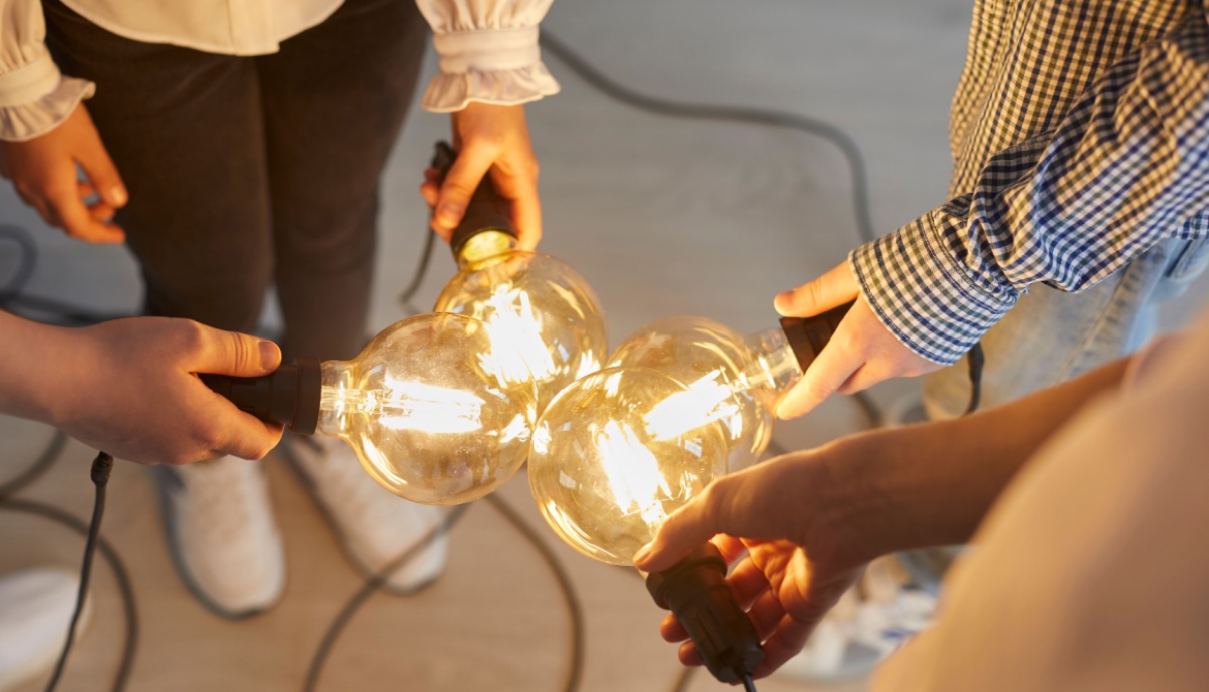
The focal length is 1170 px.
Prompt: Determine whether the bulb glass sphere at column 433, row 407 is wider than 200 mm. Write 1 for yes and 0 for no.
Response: 0

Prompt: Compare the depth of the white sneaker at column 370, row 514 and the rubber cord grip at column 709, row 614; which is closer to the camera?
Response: rubber cord grip

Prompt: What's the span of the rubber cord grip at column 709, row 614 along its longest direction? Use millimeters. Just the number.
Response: 80

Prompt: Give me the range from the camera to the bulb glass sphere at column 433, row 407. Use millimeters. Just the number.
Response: 741

